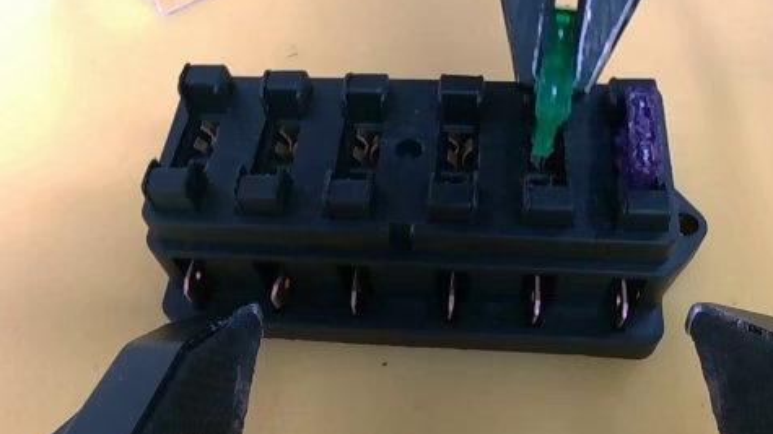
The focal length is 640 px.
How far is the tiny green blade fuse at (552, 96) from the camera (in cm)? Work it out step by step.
Actual span ≈ 2.5 cm
Edge pixels: (546, 156), (563, 9)
Span in pixels = √((563 − 546)² + (156 − 9)²) = 148 px
Distance = focal length × actual span ÷ span in pixels = 640 × 2.5 ÷ 148 = 10.8 cm
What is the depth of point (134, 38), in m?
0.177
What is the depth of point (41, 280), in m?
0.142
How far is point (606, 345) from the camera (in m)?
0.123
